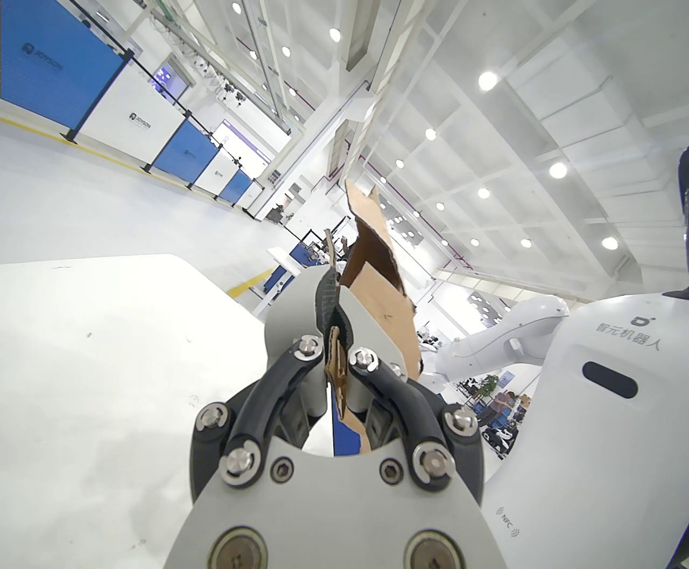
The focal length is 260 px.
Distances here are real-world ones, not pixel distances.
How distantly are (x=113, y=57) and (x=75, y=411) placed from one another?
147.28 inches

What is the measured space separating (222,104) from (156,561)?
7.736 metres

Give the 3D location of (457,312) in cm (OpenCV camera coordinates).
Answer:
(327.5, 54.9, 687.7)

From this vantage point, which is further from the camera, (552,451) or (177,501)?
(552,451)

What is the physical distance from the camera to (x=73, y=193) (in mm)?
1879

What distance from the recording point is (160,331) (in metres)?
0.442

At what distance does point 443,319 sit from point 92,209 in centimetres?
699.7

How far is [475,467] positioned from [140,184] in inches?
167.78

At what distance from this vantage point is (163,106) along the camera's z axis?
3.218 meters

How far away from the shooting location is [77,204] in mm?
1823

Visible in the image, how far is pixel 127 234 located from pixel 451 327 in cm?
689.9

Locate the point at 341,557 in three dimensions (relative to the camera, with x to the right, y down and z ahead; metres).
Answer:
(0.001, 0.050, 0.046)

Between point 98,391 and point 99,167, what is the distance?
360.4 cm

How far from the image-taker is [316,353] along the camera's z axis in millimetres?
91

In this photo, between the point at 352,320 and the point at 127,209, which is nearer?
the point at 352,320

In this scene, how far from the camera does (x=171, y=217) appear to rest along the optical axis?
309.5 cm

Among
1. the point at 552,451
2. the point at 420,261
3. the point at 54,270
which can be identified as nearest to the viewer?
the point at 552,451

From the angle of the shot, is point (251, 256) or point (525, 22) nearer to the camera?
point (525, 22)

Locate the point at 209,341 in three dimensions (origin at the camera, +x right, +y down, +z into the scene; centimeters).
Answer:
(-25.7, 10.2, 51.9)

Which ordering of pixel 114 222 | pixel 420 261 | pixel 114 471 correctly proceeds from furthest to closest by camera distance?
1. pixel 420 261
2. pixel 114 222
3. pixel 114 471

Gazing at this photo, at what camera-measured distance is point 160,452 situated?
0.282 metres

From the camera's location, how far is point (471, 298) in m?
6.871

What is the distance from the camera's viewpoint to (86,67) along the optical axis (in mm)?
2150
